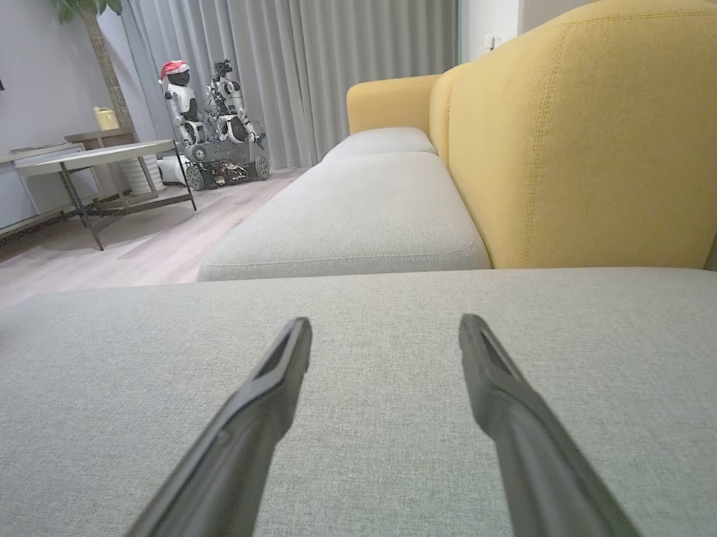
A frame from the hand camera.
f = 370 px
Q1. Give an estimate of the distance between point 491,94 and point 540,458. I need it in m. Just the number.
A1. 0.765

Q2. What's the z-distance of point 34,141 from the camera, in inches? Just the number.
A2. 104.6

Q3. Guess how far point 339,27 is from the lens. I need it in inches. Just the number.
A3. 133.3

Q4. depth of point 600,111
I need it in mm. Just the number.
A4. 462

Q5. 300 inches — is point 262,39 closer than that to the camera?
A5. yep

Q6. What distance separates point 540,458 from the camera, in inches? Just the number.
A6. 2.4

